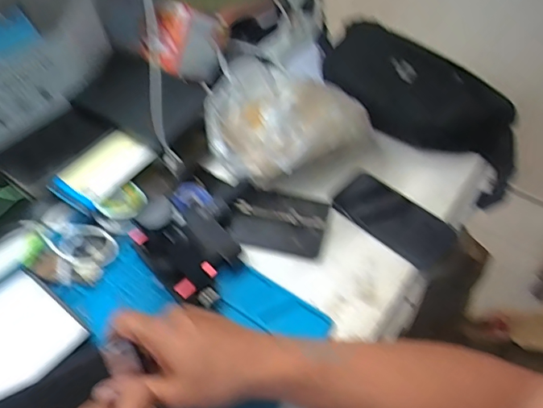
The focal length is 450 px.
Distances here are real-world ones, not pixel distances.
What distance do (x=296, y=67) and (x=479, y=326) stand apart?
75.4cm

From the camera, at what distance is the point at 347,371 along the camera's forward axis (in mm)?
377

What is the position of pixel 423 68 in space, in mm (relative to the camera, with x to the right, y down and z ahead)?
(213, -189, 632)

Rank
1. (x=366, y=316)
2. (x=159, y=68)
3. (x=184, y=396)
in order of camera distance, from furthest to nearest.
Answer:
(x=366, y=316), (x=159, y=68), (x=184, y=396)

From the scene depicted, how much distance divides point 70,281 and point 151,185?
0.14 m

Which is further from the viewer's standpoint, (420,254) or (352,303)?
(420,254)

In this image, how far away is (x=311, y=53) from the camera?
2.567 feet

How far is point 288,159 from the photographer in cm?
47.7

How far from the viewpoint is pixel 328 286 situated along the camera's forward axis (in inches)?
19.63

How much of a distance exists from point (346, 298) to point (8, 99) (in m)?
0.46

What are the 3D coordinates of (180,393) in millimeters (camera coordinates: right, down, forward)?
(-72, 149, 353)

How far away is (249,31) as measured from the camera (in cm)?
80.9

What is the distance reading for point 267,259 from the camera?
510 mm

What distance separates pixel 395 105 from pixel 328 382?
401 millimetres

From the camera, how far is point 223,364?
36.1 cm

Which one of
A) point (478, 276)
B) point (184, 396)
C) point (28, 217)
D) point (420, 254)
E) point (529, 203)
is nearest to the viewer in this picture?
point (184, 396)

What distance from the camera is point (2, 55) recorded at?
1.670 ft

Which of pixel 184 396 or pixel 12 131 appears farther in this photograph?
pixel 12 131

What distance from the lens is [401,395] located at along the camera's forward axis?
0.37m

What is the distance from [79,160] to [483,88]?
22.04 inches

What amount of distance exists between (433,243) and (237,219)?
0.33 metres

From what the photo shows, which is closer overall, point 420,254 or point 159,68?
point 159,68

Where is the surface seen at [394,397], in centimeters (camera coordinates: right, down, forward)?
(10.0, 15.8, 36.6)
